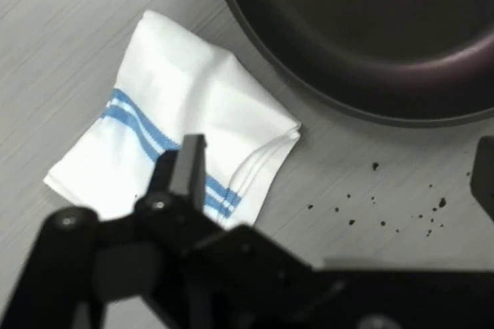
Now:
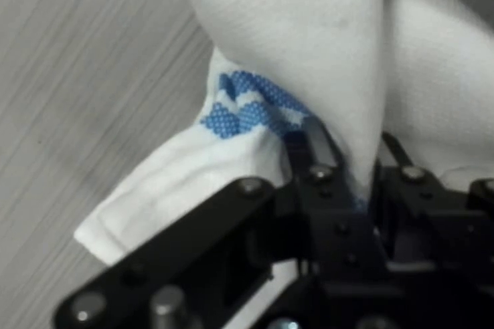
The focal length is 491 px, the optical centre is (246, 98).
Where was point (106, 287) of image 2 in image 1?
on the gripper
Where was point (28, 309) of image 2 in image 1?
[23, 225]
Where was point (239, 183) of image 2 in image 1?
on the gripper
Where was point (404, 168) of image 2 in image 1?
on the gripper
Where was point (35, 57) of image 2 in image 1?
[57, 90]
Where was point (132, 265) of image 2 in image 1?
on the gripper
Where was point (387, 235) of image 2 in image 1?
on the gripper
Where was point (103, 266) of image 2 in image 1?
[73, 202]
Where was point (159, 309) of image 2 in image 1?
on the gripper
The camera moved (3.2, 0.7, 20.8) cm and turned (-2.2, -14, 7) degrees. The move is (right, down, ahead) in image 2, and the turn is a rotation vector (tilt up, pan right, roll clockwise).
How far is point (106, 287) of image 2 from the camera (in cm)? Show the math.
Same point in image 1: it moves with the camera, so can't triangulate
Depth: about 8.7 cm
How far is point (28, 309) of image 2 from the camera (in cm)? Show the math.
Same point in image 1: (23, 225)
Lens distortion: small
With the camera's turn undone = (23, 225) rotated by (2.2, 14, -7) degrees = (171, 214)
Disparity in x = 171 - 28 = 143 px
Pixels from centre = 171 - 246 = -75 px
Depth = (focal length * move right - pixels from centre * move ahead) / disparity = (491 * 3.2 - (-75) * 20.8) / 143 = (1571.2 - (-1560)) / 143 = 3131.2 / 143 = 21.9 cm
